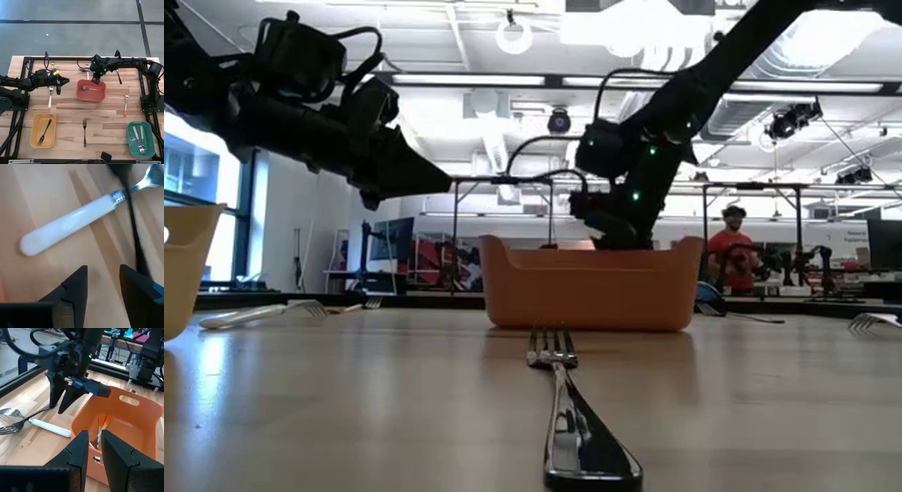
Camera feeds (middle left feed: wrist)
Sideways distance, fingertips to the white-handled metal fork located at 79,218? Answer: Left 2.0 centimeters.
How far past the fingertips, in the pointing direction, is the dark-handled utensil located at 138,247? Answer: 2.0 centimeters.
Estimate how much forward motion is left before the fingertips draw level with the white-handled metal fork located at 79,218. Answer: 2.6 centimeters.
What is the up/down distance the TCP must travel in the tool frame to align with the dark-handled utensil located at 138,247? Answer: Up 1.1 centimeters.
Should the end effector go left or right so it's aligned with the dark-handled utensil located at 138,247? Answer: Right.
